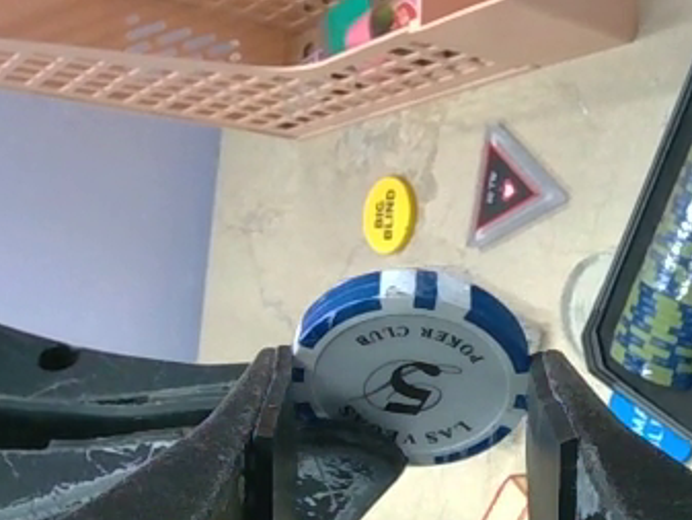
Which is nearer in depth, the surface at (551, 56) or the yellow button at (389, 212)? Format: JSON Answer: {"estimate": "surface at (551, 56)"}
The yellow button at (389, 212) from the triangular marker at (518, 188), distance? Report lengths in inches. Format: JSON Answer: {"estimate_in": 4.8}
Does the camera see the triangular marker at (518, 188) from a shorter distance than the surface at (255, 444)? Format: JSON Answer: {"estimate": false}
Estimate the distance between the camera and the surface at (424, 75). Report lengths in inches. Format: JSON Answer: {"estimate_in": 20.4}
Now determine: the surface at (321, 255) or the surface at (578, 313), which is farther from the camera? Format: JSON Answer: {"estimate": "surface at (321, 255)"}
